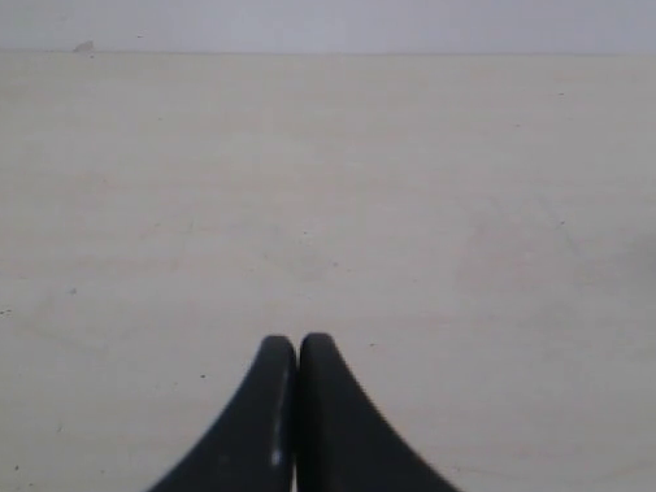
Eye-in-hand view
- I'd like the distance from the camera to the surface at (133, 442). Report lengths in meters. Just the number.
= 0.306
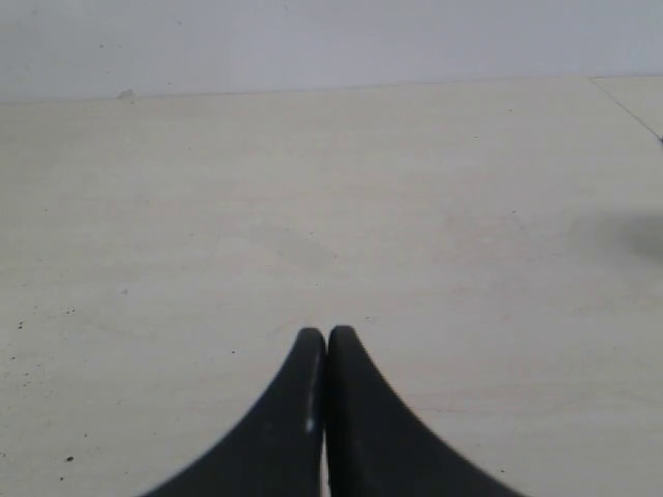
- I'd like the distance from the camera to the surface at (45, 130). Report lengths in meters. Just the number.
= 0.601
